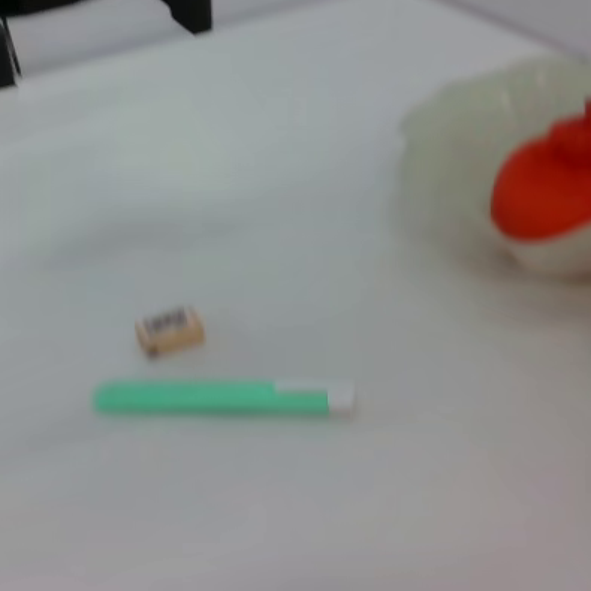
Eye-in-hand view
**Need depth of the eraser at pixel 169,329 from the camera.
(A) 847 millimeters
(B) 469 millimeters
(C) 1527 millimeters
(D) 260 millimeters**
B

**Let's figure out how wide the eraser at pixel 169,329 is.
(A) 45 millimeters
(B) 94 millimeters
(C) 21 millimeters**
C

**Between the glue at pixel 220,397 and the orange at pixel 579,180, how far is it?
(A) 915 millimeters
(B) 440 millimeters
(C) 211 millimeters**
C

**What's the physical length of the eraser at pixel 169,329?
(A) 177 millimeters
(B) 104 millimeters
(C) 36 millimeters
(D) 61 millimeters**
C

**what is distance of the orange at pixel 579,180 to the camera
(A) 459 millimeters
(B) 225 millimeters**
A

